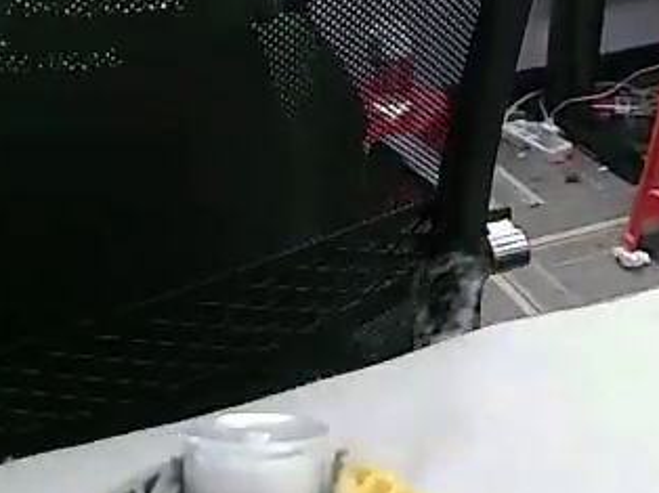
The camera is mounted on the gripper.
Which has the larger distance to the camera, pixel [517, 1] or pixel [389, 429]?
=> Pixel [517, 1].
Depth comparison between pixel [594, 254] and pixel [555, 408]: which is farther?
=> Pixel [594, 254].
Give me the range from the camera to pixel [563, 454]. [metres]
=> About 0.359 m.
